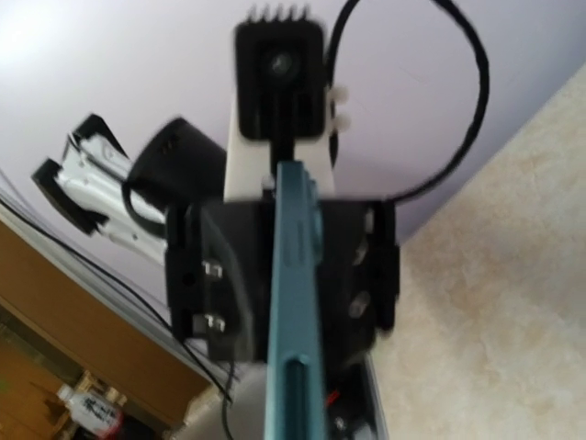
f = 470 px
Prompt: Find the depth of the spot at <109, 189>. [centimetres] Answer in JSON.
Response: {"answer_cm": 39.8}

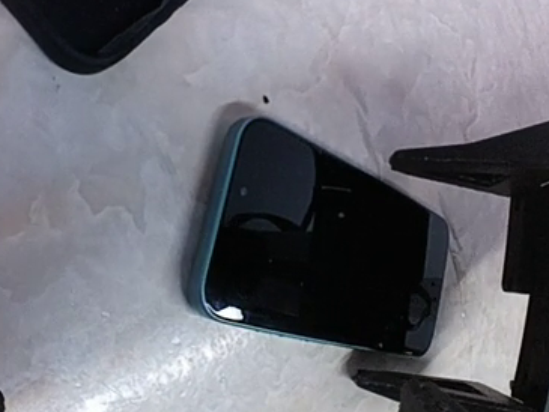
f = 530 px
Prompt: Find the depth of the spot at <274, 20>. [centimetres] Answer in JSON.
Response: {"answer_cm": 20.2}

